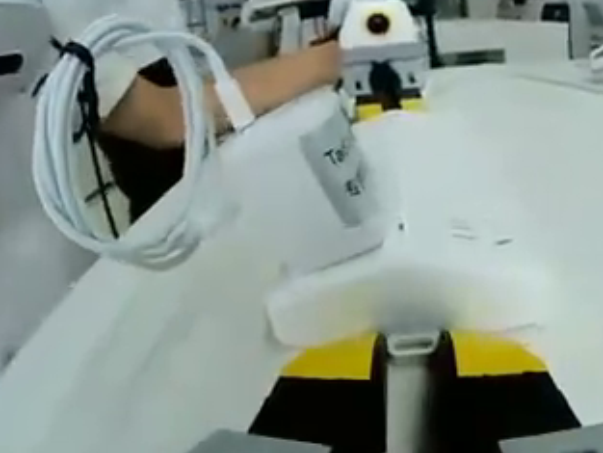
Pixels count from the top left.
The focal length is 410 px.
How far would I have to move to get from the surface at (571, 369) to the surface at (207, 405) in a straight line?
Just about 0.124 m.
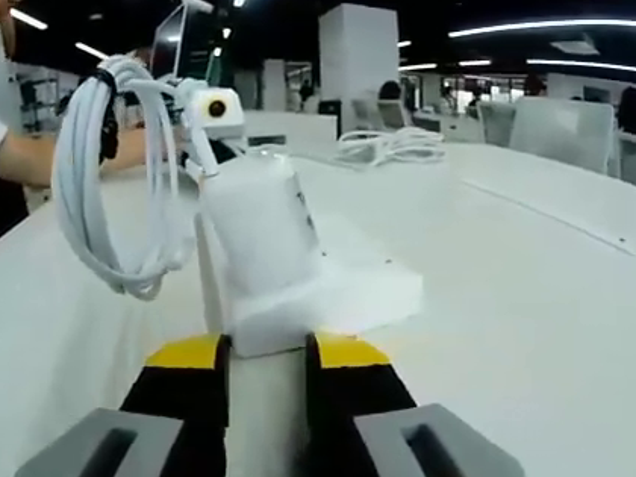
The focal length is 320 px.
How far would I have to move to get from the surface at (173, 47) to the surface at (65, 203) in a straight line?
Just about 0.914 m.
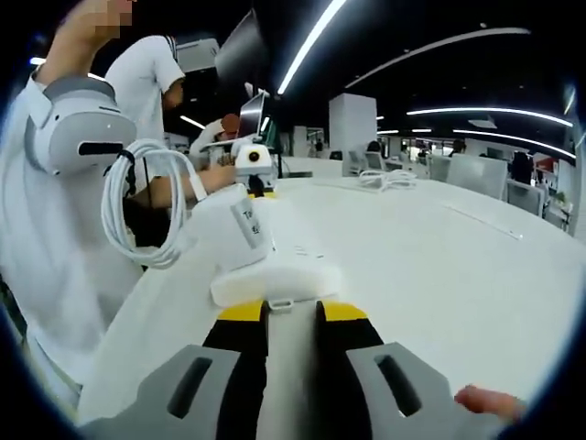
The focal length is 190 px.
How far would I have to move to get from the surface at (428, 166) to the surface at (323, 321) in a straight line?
Just about 2.254 m.
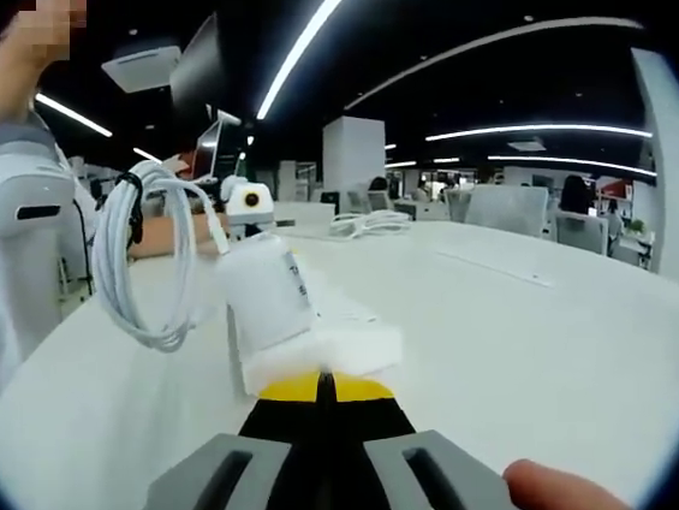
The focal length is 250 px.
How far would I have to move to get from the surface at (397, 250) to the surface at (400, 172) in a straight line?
Just about 5.998 m.
